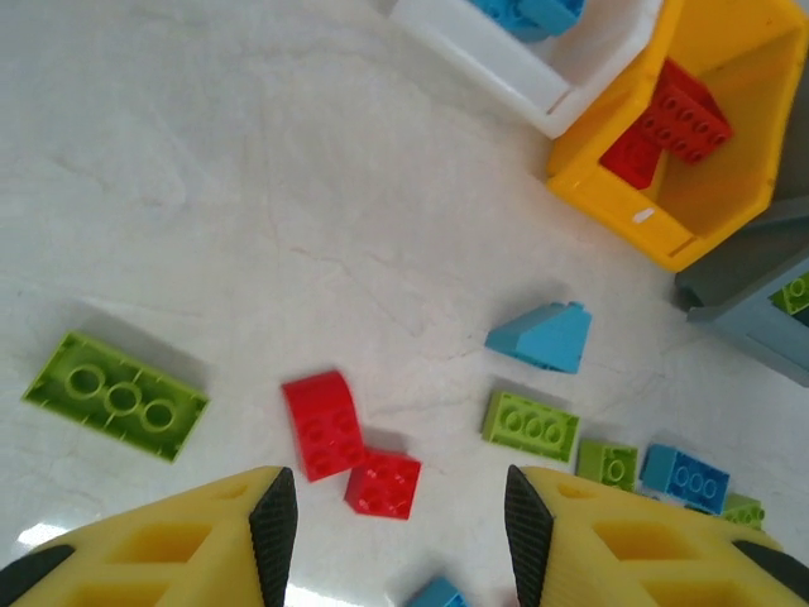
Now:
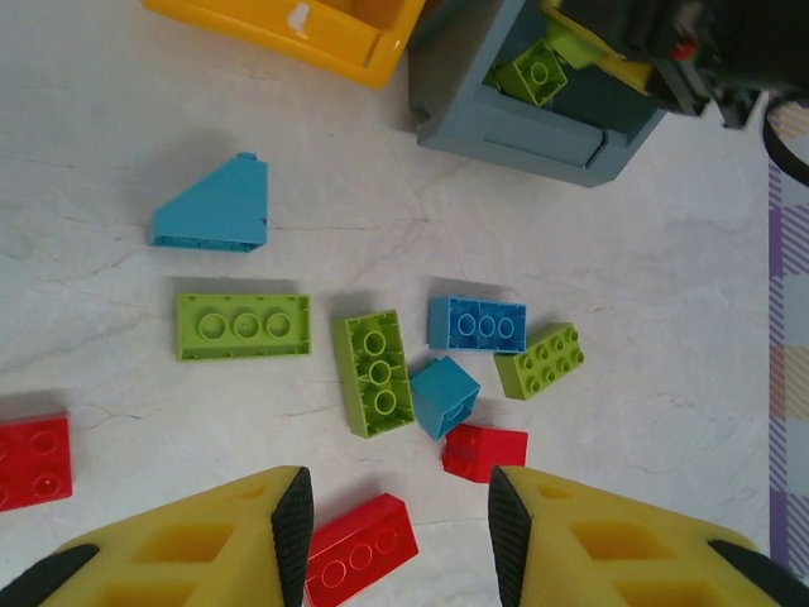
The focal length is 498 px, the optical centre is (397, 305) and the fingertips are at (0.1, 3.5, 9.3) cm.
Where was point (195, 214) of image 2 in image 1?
[542, 342]
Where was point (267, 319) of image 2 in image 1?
[547, 427]
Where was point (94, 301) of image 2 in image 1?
[443, 378]
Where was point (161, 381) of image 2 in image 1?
[463, 449]
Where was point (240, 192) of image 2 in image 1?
[570, 333]
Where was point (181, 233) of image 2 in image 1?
[530, 353]
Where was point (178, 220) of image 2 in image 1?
[530, 343]
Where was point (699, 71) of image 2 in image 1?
out of view
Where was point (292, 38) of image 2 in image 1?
[629, 226]
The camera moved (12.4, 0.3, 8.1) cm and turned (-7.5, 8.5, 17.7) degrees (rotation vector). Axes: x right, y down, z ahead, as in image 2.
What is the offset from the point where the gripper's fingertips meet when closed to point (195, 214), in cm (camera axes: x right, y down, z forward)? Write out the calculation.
Match in image 1: (542, 342)
Lens distortion: small
With the camera's turn undone = (542, 342) rotated by (7.5, -8.5, -17.7) degrees = (460, 244)
Parallax in x = 460 - 195 = 265 px
Pixels from centre = 460 - 397 = 63 px
Depth = (focal length × move right - pixels from centre × move ahead) / parallax = (498 × 12.4 - 63 × 8.1) / 265 = (6175.2 - 510.3) / 265 = 5664.9 / 265 = 21.4 cm
Right of the camera = (x - centre x) × depth / focal length = (195 - 397) × 21.4 / 498 = -8.7 cm
Down from the camera = (y - centre y) × depth / focal length = (214 - 305) × 21.4 / 498 = -3.9 cm
From the fingertips = (right, down, depth) - fingertips = (-8.7, -3.9, 21.4) - (0.1, 3.5, 9.3) = (-8.8, -7.4, 12.1) cm
Would closing now pinch that exact spot? no
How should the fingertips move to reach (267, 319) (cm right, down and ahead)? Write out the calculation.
Match in image 1: (547, 427)
Lens distortion: small
With the camera's turn undone = (547, 427) rotated by (7.5, -8.5, -17.7) degrees = (487, 320)
Parallax in x = 487 - 267 = 220 px
Pixels from centre = 487 - 397 = 90 px
Depth = (focal length × move right - pixels from centre × move ahead) / parallax = (498 × 12.4 - 90 × 8.1) / 220 = (6175.2 - 729) / 220 = 5446.2 / 220 = 24.8 cm
Right of the camera = (x - centre x) × depth / focal length = (267 - 397) × 24.8 / 498 = -6.5 cm
Down from the camera = (y - centre y) × depth / focal length = (319 - 305) × 24.8 / 498 = 0.7 cm
From the fingertips = (right, down, depth) - fingertips = (-6.5, 0.7, 24.8) - (0.1, 3.5, 9.3) = (-6.6, -2.8, 15.5) cm
Would closing now pinch that exact spot? no
